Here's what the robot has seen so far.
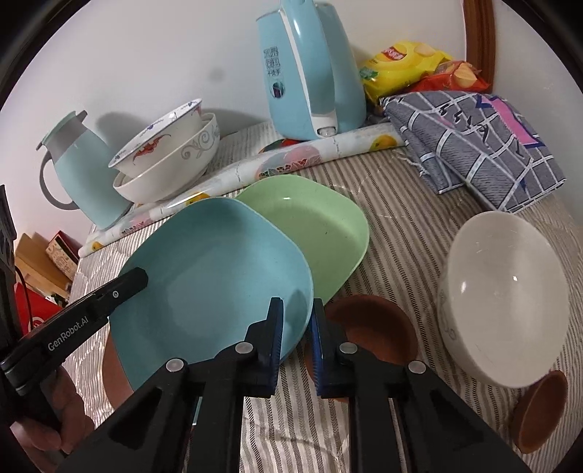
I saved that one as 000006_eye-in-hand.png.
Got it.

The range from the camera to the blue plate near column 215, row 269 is 0.167 m.
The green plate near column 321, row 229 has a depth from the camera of 0.212 m.
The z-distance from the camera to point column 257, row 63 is 0.290 m.
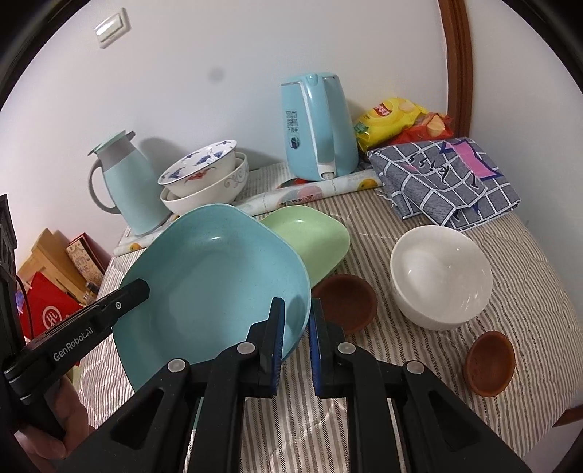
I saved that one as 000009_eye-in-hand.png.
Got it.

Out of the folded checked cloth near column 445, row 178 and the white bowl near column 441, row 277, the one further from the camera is the folded checked cloth.
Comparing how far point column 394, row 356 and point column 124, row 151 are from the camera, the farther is point column 124, row 151.
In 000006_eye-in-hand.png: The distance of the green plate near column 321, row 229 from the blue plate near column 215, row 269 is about 0.103 m.
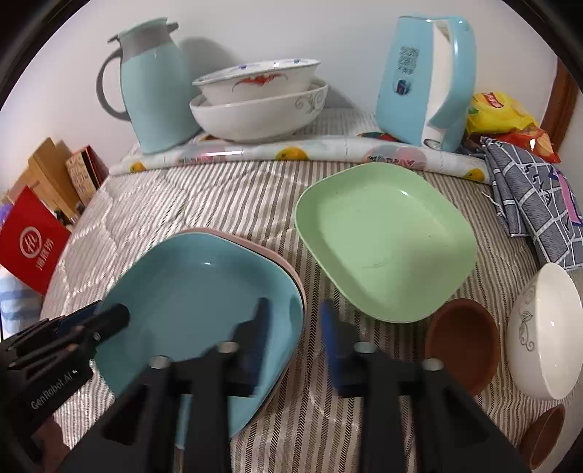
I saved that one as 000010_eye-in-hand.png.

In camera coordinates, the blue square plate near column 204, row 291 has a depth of 0.164 m.
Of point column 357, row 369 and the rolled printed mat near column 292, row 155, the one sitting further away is the rolled printed mat near column 292, row 155.
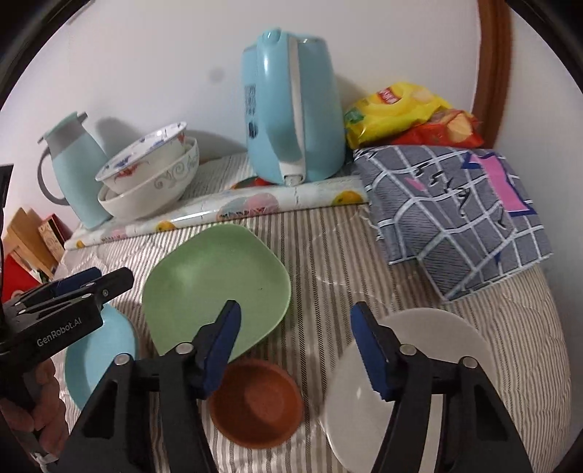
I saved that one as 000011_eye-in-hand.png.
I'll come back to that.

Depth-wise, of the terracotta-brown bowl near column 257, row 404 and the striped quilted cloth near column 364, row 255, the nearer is the terracotta-brown bowl.
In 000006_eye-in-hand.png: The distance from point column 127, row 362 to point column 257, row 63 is 0.448 m.
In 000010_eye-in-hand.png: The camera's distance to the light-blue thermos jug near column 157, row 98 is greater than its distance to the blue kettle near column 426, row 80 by 0.055 m.
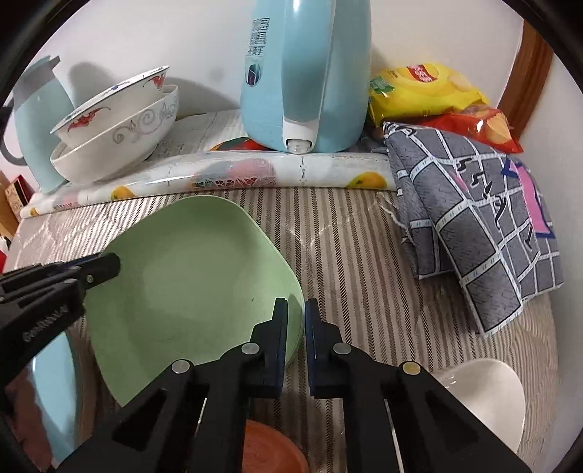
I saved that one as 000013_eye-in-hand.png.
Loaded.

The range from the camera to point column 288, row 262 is 0.165 m.
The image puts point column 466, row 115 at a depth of 0.183 m.
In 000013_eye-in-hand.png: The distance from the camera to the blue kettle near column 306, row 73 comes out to 0.107 m.
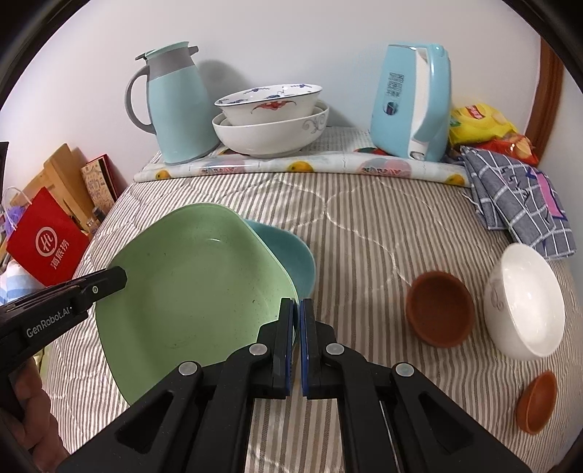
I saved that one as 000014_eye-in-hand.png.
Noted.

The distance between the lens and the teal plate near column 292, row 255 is 0.191 m.
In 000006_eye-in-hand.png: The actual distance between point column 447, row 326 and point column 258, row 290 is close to 0.122 m.
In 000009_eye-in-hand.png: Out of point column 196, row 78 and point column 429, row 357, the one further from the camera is point column 196, row 78.
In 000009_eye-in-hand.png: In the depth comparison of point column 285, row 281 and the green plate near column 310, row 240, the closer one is point column 285, row 281.
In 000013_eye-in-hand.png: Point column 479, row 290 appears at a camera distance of 0.109 m.
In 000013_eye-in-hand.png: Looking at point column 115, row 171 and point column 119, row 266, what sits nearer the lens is point column 119, row 266.
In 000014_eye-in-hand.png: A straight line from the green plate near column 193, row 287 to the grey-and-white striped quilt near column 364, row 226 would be 0.191 m long.
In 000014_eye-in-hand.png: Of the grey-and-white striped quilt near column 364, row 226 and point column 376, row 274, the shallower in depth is point column 376, row 274.
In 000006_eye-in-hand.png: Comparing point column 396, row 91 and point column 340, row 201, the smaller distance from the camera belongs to point column 340, row 201.
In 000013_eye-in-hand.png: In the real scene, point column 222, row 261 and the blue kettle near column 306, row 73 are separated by 0.142 m, point to point.
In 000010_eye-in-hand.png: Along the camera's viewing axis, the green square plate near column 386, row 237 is 0.193 m out.
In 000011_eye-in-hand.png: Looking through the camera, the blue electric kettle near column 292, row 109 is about 0.174 m away.
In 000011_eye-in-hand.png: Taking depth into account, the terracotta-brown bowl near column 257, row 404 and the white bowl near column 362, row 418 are 0.081 m apart.
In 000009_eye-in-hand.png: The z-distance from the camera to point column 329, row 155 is 0.342 m.
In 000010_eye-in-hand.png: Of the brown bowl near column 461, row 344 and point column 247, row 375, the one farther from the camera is the brown bowl near column 461, row 344.
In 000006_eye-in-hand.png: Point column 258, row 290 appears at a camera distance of 0.149 m.
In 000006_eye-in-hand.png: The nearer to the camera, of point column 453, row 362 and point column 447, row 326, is point column 447, row 326.
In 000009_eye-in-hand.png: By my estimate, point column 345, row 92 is 0.423 m from the camera.
